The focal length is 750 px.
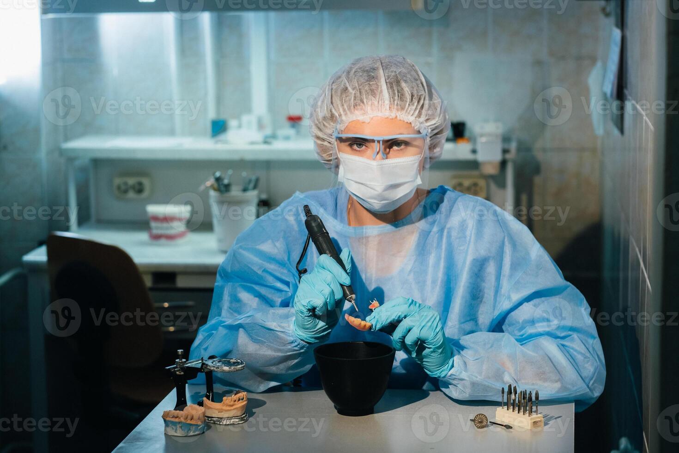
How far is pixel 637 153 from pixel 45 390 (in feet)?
6.46

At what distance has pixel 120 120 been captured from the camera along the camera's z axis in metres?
2.93

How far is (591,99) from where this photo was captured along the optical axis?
2.74 meters

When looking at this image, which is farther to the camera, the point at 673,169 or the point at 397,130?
the point at 397,130

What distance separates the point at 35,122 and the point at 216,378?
178cm

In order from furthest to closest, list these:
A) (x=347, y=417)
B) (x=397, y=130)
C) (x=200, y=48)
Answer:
(x=200, y=48) > (x=397, y=130) > (x=347, y=417)

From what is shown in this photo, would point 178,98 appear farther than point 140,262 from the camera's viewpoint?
Yes

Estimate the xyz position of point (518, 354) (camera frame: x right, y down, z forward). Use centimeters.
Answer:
(31, 22, 127)

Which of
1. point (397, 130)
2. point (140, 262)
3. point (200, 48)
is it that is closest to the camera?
point (397, 130)

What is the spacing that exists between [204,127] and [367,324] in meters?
1.87

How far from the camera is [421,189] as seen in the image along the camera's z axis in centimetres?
157

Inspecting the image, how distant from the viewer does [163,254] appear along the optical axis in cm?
252

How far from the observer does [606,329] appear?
2.54 m

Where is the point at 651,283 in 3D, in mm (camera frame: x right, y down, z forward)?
(531, 97, 1272)

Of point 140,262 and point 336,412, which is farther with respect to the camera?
point 140,262

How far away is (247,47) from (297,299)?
179 cm

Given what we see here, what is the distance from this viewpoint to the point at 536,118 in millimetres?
2770

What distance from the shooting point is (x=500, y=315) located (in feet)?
4.58

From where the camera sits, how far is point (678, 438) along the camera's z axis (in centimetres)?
125

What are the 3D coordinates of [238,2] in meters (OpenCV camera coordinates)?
(-0.22, -0.50, 1.65)

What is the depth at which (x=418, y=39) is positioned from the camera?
9.14ft

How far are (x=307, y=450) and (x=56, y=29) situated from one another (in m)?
2.33

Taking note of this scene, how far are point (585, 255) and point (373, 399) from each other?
6.26ft
